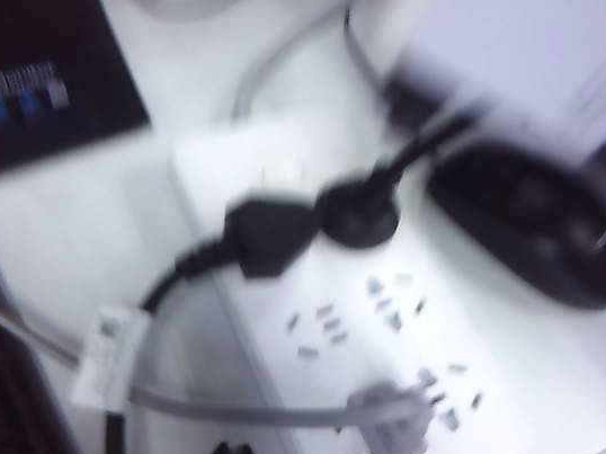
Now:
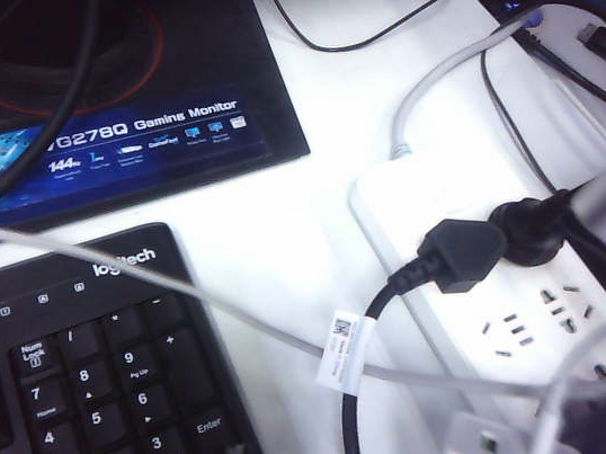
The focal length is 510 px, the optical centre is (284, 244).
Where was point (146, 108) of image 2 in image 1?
out of view
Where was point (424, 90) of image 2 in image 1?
[285, 48]
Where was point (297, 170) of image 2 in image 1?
[137, 144]
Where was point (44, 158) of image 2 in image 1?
out of view
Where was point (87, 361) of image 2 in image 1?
out of view
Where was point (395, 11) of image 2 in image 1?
out of view
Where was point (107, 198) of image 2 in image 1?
out of view
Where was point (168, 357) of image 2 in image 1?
out of view
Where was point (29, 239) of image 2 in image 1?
out of view
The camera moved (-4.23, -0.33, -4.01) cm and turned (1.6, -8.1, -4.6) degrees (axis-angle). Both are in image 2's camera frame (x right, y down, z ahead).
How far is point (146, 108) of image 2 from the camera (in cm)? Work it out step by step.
Match in image 1: out of view, so can't triangulate
Depth by eye ≈ 31.1 cm
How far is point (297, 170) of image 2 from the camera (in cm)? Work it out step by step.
Match in image 1: (137, 144)
Lens distortion: small
With the camera's turn undone = (137, 144) rotated by (-1.6, 8.1, 4.6) degrees = (221, 153)
Parallax in x = 221 − 297 = -76 px
Pixels from centre = 221 − 284 = -63 px
Depth = (focal length × move right − pixels from centre × move ahead) ÷ parallax = (510 × (-4.23) − (-63) × (-4.01)) ÷ (-76) = (-2157.3 − 252.63) ÷ (-76) = -2409.93 ÷ (-76) = 31.7 cm
